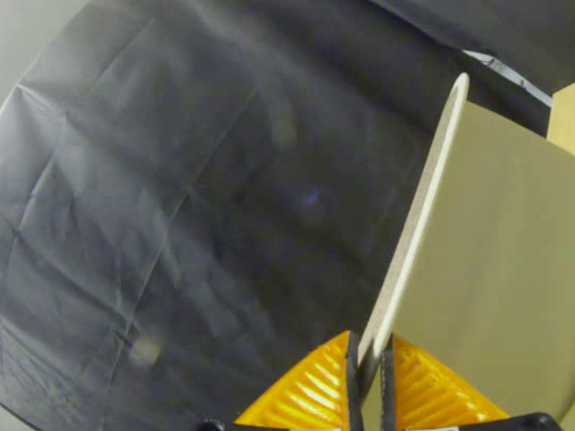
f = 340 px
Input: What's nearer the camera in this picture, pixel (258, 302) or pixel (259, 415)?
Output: pixel (259, 415)
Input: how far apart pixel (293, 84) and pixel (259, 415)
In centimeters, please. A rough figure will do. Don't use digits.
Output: seventy-two centimetres
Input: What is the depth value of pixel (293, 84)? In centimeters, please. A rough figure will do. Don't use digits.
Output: sixty-nine centimetres
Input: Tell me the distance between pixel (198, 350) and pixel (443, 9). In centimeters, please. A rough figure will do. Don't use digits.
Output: one hundred three centimetres
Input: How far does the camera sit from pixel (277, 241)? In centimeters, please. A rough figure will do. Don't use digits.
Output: sixty-seven centimetres
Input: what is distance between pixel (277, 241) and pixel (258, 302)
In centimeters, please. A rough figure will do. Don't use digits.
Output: fourteen centimetres
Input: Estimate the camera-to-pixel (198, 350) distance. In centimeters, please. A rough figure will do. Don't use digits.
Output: sixty-six centimetres
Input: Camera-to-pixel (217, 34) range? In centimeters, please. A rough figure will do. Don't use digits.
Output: seventy-one centimetres
